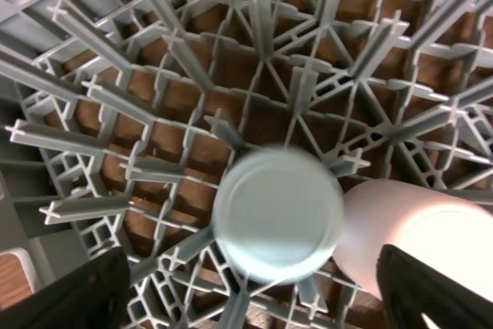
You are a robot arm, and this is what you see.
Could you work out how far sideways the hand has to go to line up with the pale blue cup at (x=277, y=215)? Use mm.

Right 14 millimetres.

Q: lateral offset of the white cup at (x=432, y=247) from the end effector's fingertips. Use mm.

Right 77 millimetres.

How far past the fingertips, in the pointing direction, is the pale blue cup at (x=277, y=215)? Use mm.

40 millimetres.

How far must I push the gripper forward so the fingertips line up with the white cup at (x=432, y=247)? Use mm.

25 millimetres.

